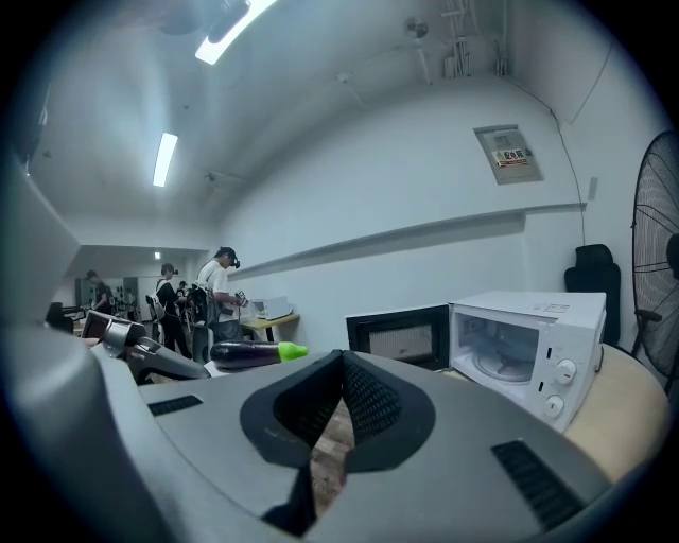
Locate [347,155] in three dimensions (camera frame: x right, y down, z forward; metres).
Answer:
(0.059, -1.198, 1.421)

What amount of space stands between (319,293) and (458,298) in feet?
4.558

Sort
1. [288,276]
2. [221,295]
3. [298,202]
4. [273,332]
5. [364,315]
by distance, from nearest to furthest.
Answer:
[364,315], [221,295], [298,202], [288,276], [273,332]

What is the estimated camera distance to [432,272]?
122.5 cm

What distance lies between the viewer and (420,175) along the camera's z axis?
109.8 centimetres

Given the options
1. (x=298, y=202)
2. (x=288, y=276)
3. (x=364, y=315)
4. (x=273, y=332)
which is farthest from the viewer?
(x=273, y=332)

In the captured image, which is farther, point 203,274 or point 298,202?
point 298,202

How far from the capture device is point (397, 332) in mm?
496

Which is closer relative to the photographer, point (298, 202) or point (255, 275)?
point (298, 202)

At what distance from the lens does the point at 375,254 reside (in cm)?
147.6

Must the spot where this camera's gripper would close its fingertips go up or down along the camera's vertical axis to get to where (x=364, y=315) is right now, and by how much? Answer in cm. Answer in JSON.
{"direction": "down", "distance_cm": 8.4}

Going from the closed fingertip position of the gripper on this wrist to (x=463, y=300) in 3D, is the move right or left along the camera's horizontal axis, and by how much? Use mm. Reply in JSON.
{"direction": "right", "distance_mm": 424}

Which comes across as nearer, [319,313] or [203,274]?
[203,274]

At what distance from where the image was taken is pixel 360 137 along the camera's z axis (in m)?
1.340

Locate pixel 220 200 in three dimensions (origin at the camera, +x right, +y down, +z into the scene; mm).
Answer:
(-2709, -1602, 2898)

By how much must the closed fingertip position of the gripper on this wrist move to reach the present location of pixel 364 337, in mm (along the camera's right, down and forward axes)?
(81, 159, 391)

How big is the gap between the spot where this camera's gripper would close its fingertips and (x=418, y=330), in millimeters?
490

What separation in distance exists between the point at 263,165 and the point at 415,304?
2940mm

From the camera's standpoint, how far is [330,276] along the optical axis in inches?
68.52

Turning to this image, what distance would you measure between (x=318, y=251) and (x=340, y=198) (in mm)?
634

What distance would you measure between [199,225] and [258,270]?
2181 millimetres

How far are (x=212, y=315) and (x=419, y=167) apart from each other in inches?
88.17

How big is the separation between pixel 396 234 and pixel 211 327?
75.67 inches

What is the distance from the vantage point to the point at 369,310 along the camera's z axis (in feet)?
4.976

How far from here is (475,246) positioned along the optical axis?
1.037 m

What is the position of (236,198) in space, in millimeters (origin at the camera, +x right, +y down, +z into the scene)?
(-2084, -1460, 2668)

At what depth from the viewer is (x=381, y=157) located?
4.102 ft
